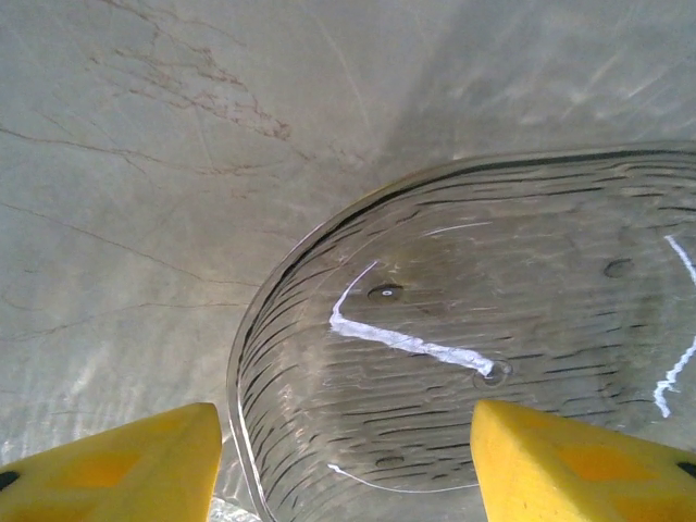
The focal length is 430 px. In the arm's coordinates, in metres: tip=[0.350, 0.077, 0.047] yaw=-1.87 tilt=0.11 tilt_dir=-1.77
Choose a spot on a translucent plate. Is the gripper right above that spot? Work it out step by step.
Translucent plate: pixel (527, 280)
Spot straight below the gripper: (333, 347)
Offset right in the image ≈ 0.052 m
Offset up in the image ≈ 0.018 m
Image right, in the arm's axes = (cos(yaw), sin(yaw)) = (cos(-1.87), sin(-1.87)) = (-0.295, -0.956)
Image up, in the arm's axes = (-sin(yaw), cos(yaw)) = (0.956, -0.295)
Move = offset right * image right + offset up * image up = 0.052 * (-0.295, -0.956) + 0.018 * (0.956, -0.295) = (0.002, -0.055) m
Target = tip + move = (0.350, 0.077) + (0.002, -0.055) = (0.352, 0.022) m
Distance to move = sqrt(0.002^2 + (-0.055)^2) = 0.055 m
Lined up (within 0.02 m)? 0.055 >= 0.02, so no
